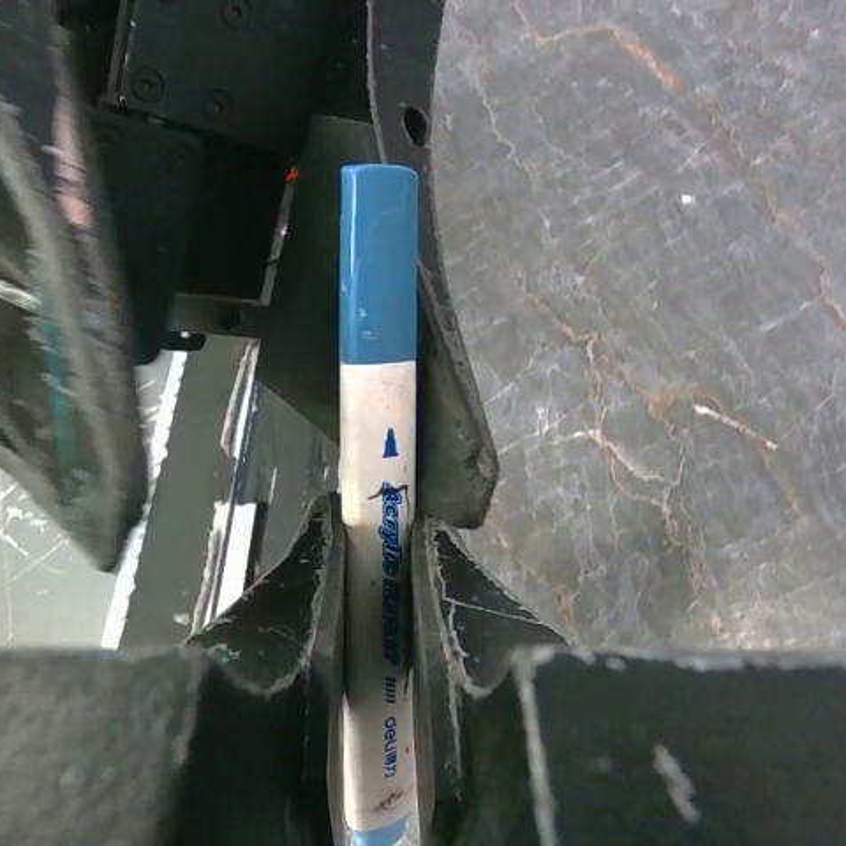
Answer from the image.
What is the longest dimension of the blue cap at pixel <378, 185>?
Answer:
Roughly 2.9 cm.
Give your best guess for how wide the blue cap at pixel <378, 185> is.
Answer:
Roughly 1.1 cm.
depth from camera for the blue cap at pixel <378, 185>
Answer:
Roughly 11.3 cm.
